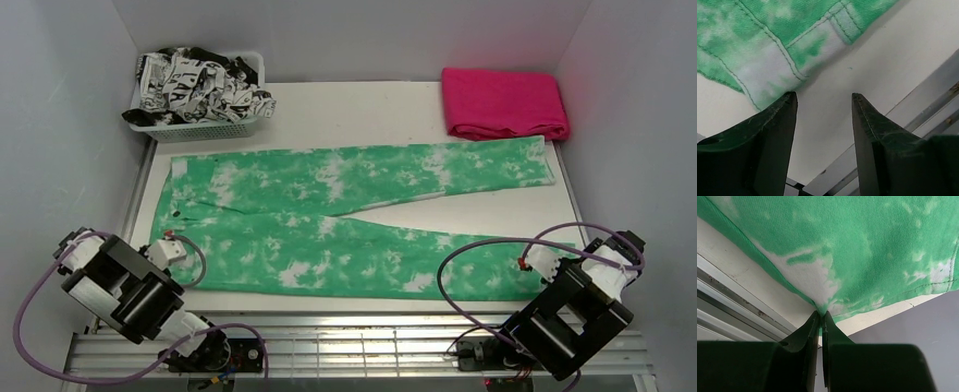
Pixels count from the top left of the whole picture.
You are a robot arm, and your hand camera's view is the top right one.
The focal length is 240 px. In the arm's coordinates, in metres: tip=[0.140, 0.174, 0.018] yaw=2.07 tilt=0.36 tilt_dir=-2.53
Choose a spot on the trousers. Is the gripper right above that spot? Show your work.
Trousers: pixel (764, 2)
Going straight down, the gripper lands at: (824, 91)
Gap right in the image ~ -0.024 m
Gap up in the image ~ 0.063 m
Image right, in the arm's axes = (cos(yaw), sin(yaw)) = (cos(2.07), sin(2.07)) = (-0.479, 0.878)
Image up, in the arm's axes = (-sin(yaw), cos(yaw)) = (-0.878, -0.479)
Move = gap right * image right + gap up * image up = -0.024 * (-0.479, 0.878) + 0.063 * (-0.878, -0.479) = (-0.044, -0.051) m
Goal = tip + move = (0.140, 0.174) + (-0.044, -0.051) = (0.096, 0.123) m
Distance to move = sqrt((-0.044)**2 + (-0.051)**2) = 0.067 m
Lined up (within 0.02 m)? 0.067 >= 0.02, so no
